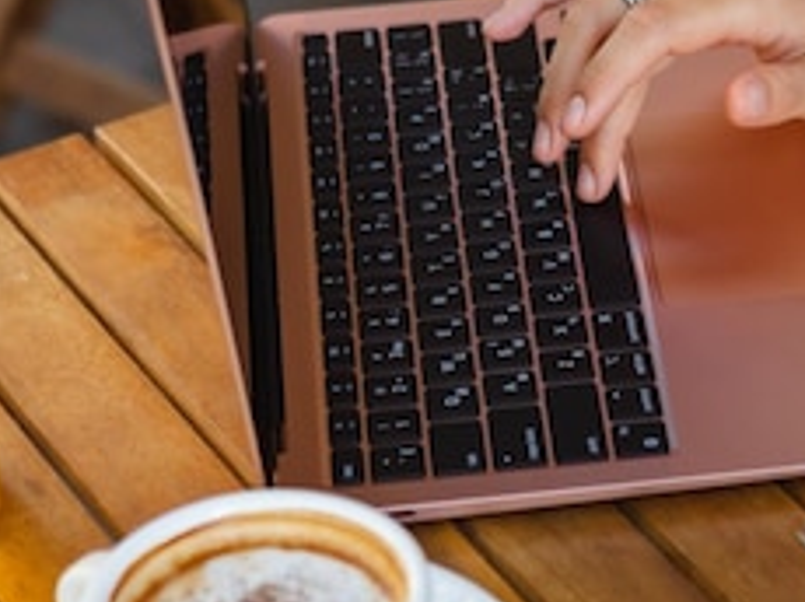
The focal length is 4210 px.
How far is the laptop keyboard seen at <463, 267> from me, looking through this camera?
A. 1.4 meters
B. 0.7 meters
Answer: A
